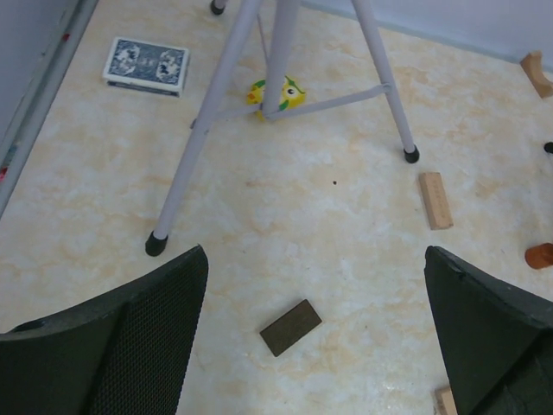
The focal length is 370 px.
Taking its longest dimension, the dark block near 301,320 measures about 6cm.
Between the silver tripod and the dark block near 301,320, the greater distance from the camera belongs to the dark block.
In reality, the dark block near 301,320 is 3cm wide.
In this image, the depth of the tripod leg near 392,101 is roughly 40cm.
